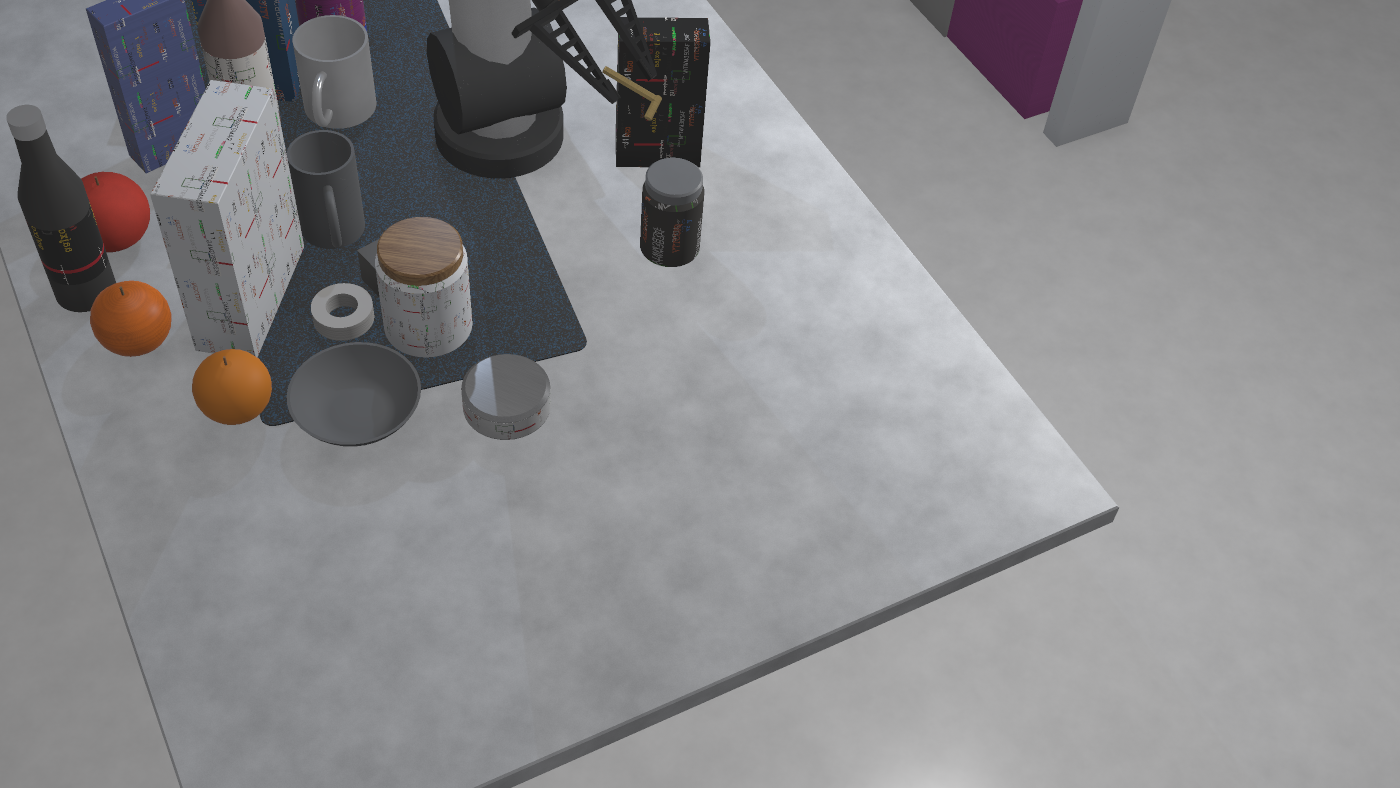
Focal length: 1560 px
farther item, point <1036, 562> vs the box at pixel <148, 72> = point <1036, 562>
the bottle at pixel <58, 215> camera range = 1.47 m
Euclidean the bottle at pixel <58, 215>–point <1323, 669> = 1.95 m
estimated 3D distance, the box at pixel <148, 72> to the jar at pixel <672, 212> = 0.56 m
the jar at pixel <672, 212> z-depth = 1.59 m
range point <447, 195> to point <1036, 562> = 1.27 m
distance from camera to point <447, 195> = 1.70 m
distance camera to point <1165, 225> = 3.06 m
